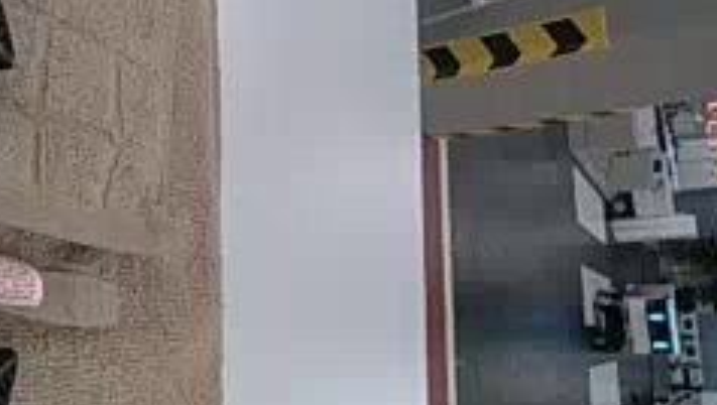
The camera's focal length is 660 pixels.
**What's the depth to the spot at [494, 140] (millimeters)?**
It's 4129mm away.

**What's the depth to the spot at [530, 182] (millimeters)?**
It's 4820mm away.

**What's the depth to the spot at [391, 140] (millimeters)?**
It's 471mm away.

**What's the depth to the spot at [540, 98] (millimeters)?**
It's 2496mm away.

